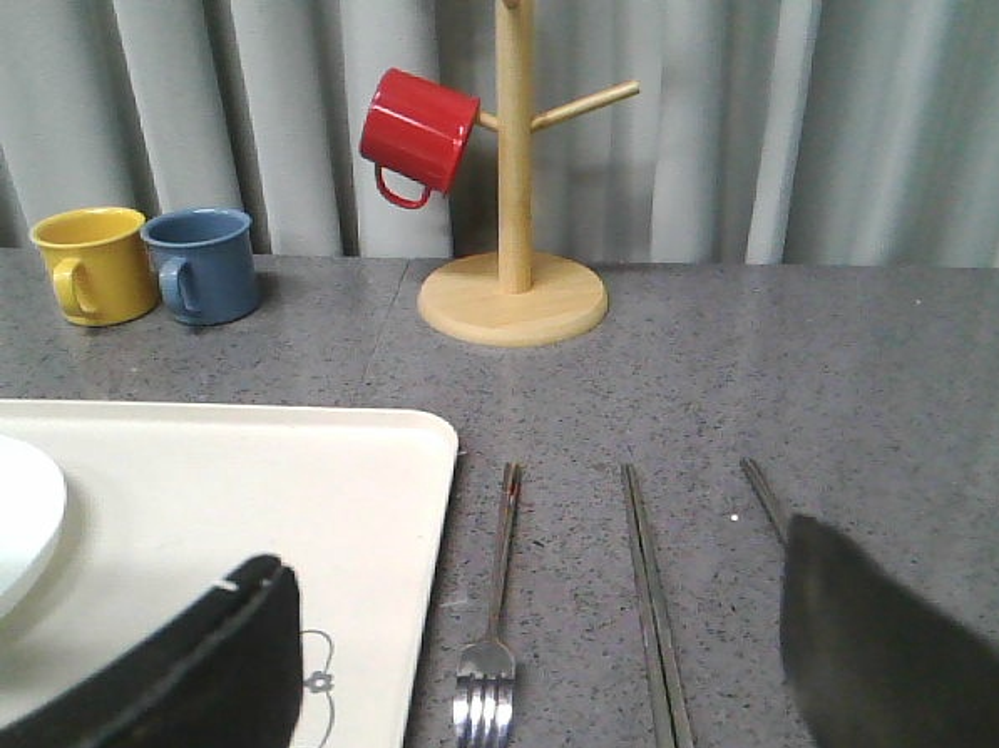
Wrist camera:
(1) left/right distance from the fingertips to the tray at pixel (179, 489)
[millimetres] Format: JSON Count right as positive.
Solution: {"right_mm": -194}
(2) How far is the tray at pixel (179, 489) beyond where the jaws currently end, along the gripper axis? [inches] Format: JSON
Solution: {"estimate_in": 11.7}
